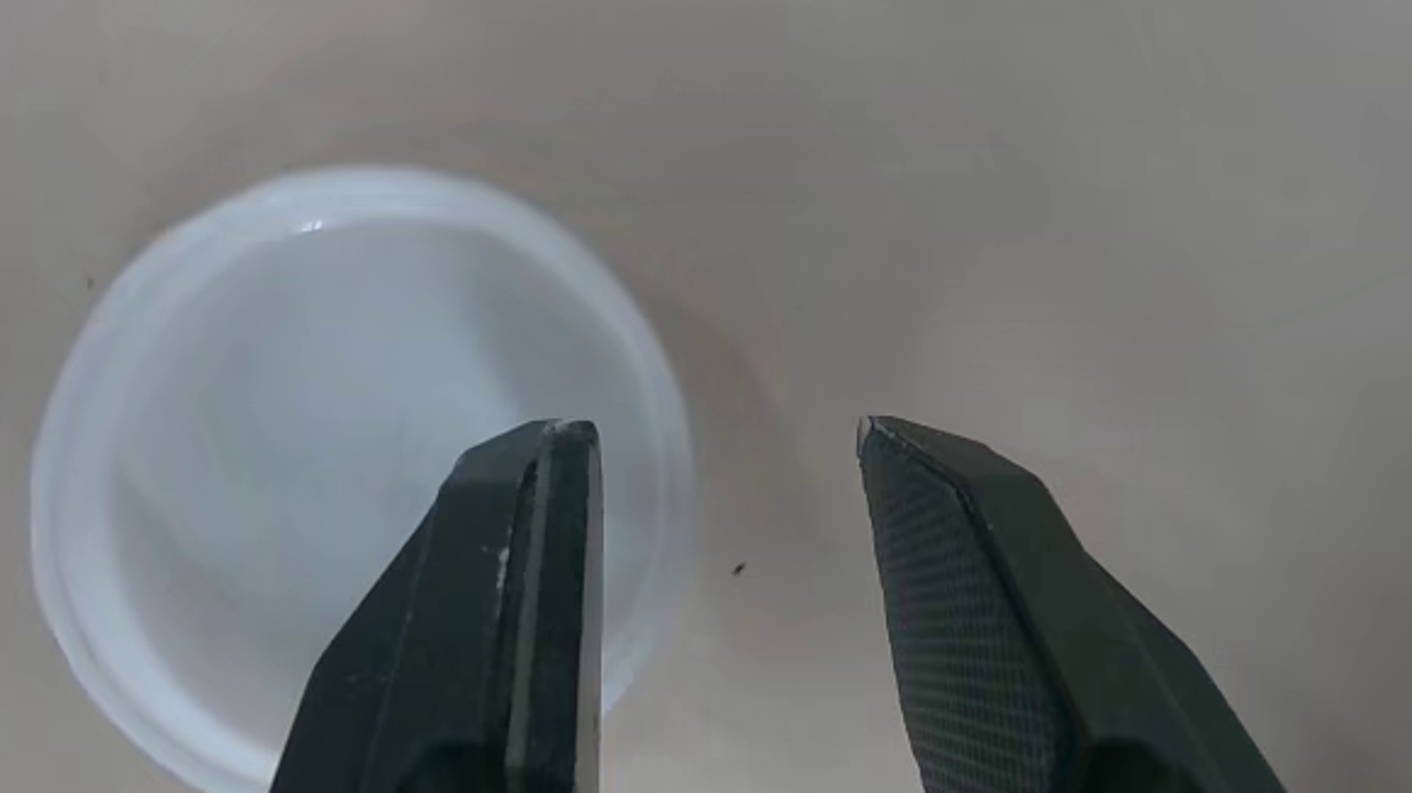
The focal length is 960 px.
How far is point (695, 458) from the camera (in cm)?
9.6
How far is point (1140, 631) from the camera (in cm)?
6.4
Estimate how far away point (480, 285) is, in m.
0.099
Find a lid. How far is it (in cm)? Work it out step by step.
Position in the image: (293, 407)
Endpoints: (33, 558), (676, 380)
Span in the image = sqrt((676 - 33)**2 + (558 - 380)**2) = 667 px
Physical span ~ 6.8 cm
Distance from the camera = focal length * physical span / span in the image = 960 * 6.8 / 667 = 9.8 cm
